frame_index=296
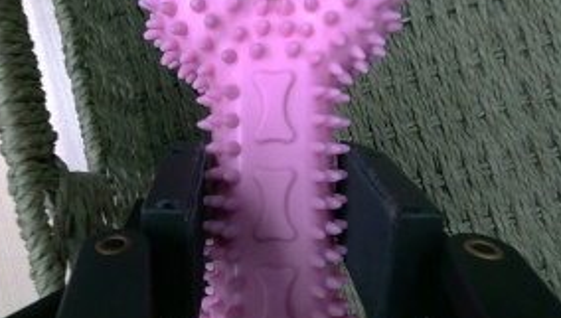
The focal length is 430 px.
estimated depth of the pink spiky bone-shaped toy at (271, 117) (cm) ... 8.1
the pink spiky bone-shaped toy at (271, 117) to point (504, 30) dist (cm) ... 17.3
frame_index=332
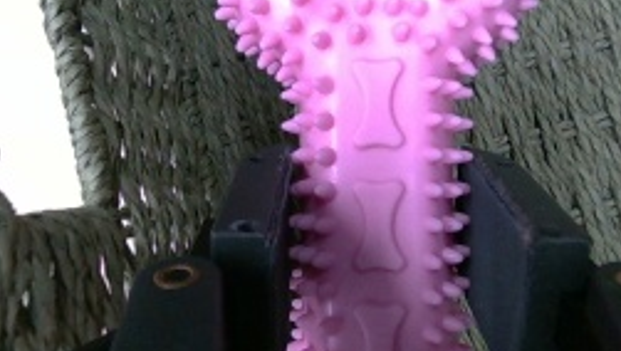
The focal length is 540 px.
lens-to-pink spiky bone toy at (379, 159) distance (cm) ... 7.8
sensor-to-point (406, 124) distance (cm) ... 7.8
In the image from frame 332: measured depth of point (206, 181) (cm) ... 17.8
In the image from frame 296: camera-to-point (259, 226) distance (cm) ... 8.1
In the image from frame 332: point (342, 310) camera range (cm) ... 7.9
